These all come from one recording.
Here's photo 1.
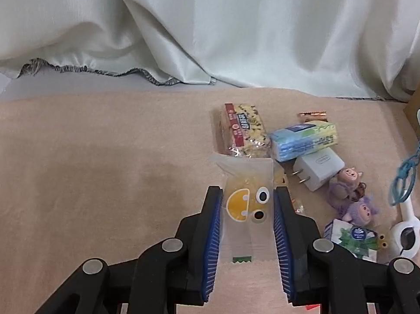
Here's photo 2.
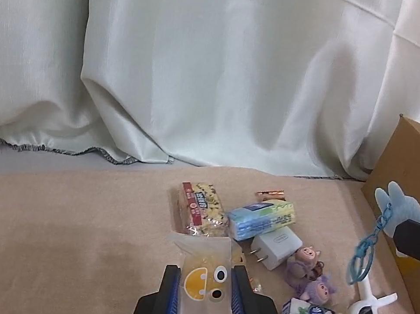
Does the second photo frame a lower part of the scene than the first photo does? No
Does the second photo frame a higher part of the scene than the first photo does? Yes
